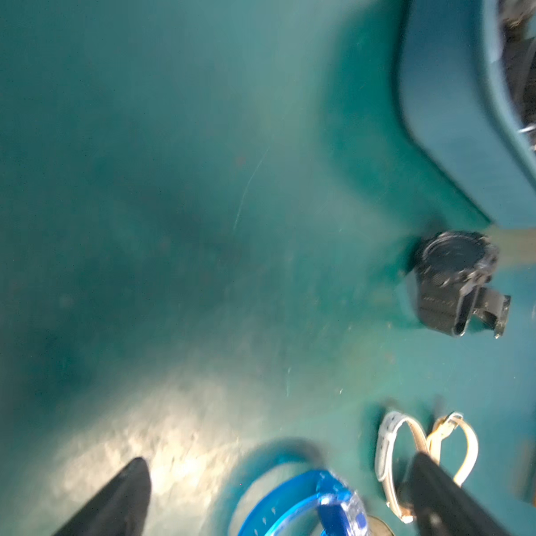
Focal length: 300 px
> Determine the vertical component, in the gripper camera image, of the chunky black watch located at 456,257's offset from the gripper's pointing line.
0.6 centimetres up
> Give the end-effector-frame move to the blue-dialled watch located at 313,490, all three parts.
1.8 centimetres to the right, then 8.8 centimetres down, then 3.9 centimetres forward
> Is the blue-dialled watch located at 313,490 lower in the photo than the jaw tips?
Yes
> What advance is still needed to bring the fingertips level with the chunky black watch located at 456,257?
About 13.3 centimetres
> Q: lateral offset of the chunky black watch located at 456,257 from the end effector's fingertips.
12.4 centimetres to the right
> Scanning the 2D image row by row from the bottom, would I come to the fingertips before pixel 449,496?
No
